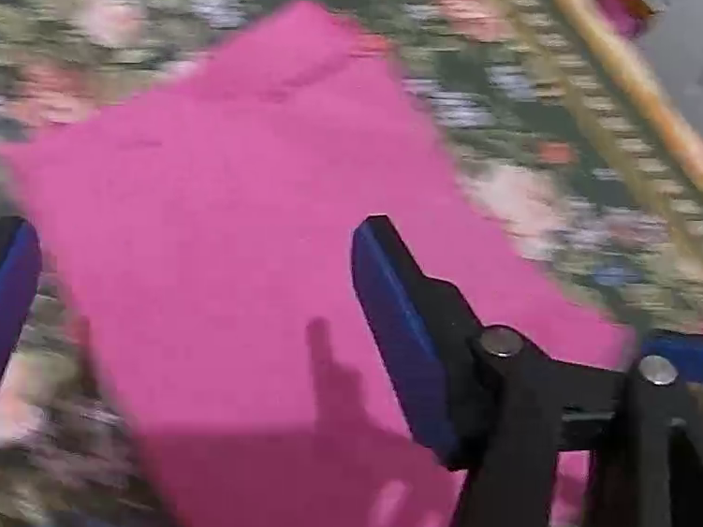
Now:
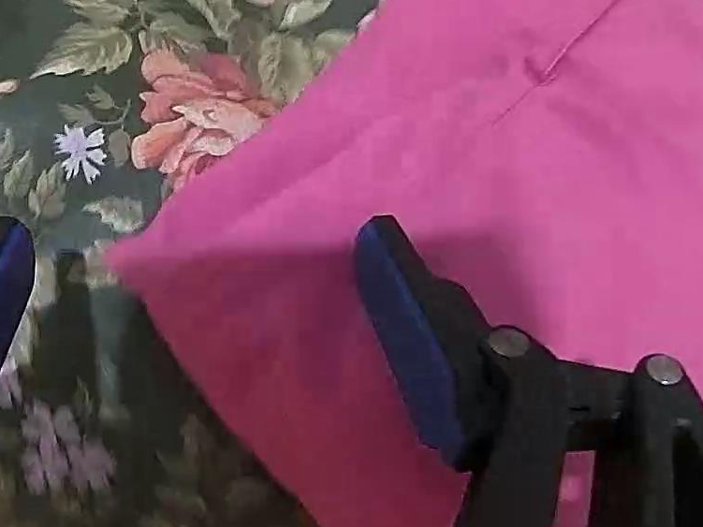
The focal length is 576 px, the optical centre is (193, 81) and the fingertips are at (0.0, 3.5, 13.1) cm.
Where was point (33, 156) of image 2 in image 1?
out of view
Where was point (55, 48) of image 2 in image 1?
out of view
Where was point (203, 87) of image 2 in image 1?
[64, 85]
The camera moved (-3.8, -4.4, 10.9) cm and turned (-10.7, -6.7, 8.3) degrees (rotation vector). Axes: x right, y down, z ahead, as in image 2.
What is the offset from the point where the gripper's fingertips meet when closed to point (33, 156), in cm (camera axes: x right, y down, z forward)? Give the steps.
In image 1: out of view, so can't triangulate
Depth ~ 14.8 cm
Right of the camera = (x - centre x) * depth / focal length = (33 - 193) * 14.8 / 576 = -4.1 cm
Down from the camera = (y - centre y) * depth / focal length = (156 - 81) * 14.8 / 576 = 1.9 cm
Offset = (right, down, depth) - fingertips = (-4.1, 1.9, 14.8) - (0.0, 3.5, 13.1) = (-4.1, -1.6, 1.7) cm
Between the fingers? no
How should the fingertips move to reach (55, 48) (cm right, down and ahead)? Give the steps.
In image 1: out of view, so can't triangulate
Depth ~ 16.5 cm
Right of the camera = (x - centre x) * depth / focal length = (55 - 193) * 16.5 / 576 = -4.0 cm
Down from the camera = (y - centre y) * depth / focal length = (48 - 81) * 16.5 / 576 = -0.9 cm
Offset = (right, down, depth) - fingertips = (-4.0, -0.9, 16.5) - (0.0, 3.5, 13.1) = (-4.0, -4.4, 3.4) cm
Between the fingers? no
